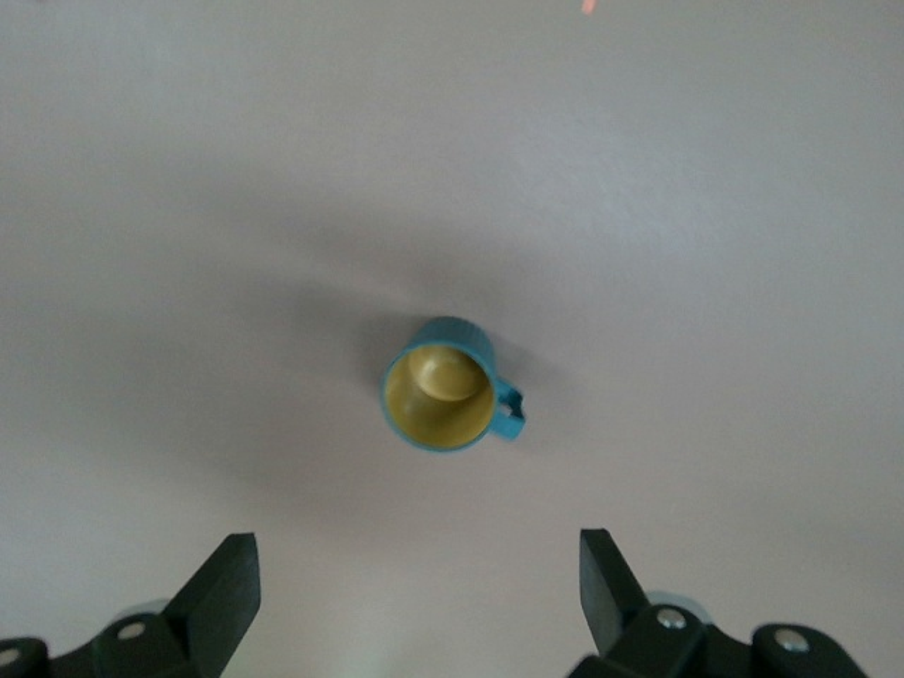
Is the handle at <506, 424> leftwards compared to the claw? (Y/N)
N
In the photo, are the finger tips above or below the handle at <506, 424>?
Below.
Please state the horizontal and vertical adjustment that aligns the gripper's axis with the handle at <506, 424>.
0.051 meters right, 0.030 meters down.
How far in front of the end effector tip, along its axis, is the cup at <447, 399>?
0.309 meters forward.
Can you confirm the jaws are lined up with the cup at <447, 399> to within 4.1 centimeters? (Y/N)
Y
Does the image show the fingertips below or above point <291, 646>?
Above.
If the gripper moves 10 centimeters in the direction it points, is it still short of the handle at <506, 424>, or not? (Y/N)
Y
